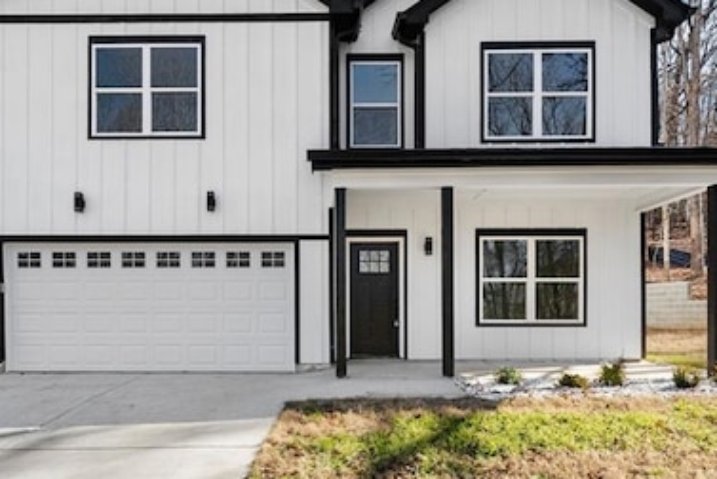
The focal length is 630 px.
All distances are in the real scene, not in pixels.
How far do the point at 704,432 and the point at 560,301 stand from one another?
4.52 metres

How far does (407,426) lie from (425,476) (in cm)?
124

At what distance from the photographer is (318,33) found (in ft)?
32.6

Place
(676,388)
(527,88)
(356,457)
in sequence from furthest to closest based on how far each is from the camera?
(527,88), (676,388), (356,457)

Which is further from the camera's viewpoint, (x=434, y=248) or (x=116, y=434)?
(x=434, y=248)

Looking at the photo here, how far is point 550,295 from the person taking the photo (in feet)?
35.7

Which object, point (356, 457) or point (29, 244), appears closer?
point (356, 457)

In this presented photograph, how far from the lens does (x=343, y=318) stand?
8.92m

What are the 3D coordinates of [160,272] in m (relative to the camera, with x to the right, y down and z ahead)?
(-3.16, 0.53, 9.78)

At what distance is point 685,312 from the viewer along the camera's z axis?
51.5ft

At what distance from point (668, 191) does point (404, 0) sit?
5.40 metres

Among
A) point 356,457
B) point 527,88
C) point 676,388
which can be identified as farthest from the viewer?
point 527,88

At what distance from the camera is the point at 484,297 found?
10823mm

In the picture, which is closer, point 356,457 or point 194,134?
point 356,457

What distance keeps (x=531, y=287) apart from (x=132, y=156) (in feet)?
22.7

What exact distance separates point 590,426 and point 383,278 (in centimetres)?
482

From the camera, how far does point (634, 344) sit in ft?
35.4

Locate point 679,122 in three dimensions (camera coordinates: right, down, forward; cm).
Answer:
(1131, -413, 2322)

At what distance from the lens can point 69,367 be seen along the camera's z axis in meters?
9.60

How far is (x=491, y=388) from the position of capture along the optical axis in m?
8.22

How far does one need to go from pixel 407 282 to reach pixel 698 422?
16.1ft

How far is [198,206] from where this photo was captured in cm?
968

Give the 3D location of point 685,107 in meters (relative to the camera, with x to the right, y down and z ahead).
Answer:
(9.55, -3.87, 19.28)
